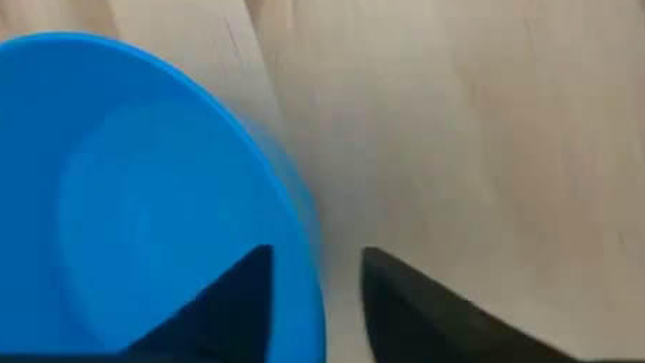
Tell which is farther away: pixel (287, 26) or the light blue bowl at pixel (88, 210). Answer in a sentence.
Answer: Of the two, pixel (287, 26) and the light blue bowl at pixel (88, 210), the farther is the light blue bowl at pixel (88, 210).
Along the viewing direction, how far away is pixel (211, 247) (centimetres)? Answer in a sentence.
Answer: The range from the camera to pixel (211, 247) is 14 cm.
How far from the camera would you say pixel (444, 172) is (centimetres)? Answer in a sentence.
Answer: From where the picture was taken, pixel (444, 172) is about 12 cm away.
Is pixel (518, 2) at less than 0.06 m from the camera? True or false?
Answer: False.
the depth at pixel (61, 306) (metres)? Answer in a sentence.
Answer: From where the picture was taken, pixel (61, 306) is about 0.15 m away.
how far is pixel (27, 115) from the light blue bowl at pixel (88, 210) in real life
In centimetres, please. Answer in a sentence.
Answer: The distance separating the light blue bowl at pixel (88, 210) and pixel (27, 115) is roughly 4 cm.
